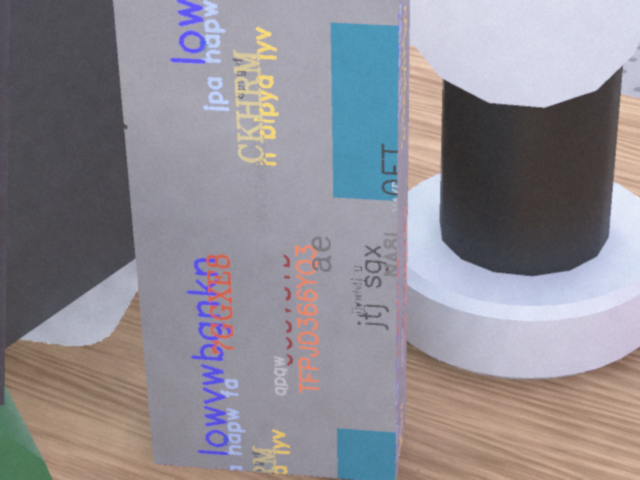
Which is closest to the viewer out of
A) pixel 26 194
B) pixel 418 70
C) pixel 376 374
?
pixel 376 374

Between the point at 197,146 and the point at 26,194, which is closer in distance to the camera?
the point at 197,146

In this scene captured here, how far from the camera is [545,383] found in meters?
0.71

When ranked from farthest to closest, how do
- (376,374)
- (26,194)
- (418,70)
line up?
(418,70)
(26,194)
(376,374)

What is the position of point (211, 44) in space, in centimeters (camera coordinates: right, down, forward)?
(-3.4, -6.1, 57.0)

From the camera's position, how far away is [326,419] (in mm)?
646

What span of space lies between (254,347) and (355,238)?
0.06 metres

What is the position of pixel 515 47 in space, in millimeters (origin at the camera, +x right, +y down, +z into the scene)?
(68, -67, 638)

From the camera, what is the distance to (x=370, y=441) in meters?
0.65

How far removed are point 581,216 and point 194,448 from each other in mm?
172

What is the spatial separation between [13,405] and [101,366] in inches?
8.24

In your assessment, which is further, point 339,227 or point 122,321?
point 122,321

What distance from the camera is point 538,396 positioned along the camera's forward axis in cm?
69.9

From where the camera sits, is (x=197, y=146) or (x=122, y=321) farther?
(x=122, y=321)

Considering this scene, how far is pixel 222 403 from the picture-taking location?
0.65 m

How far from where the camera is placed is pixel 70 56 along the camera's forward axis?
2.318 feet

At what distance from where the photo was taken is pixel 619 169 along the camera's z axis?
83.9 centimetres

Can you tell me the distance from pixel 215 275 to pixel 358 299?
4.9 centimetres

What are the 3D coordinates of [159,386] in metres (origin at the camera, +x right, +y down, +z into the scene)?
(-0.057, 0.052, 0.648)

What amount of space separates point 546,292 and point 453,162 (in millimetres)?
61

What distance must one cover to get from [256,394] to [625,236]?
176 millimetres

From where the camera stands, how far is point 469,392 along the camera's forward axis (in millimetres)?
702

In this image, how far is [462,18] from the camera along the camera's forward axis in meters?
0.64
